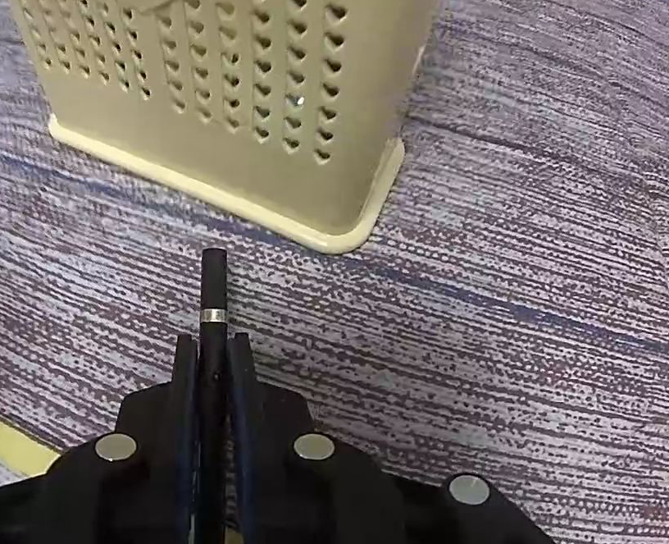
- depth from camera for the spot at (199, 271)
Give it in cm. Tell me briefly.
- Roughly 15.0 cm.
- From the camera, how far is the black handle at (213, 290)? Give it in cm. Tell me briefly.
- Roughly 13.9 cm.
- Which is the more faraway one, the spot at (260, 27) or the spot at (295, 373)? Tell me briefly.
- That would be the spot at (295, 373).
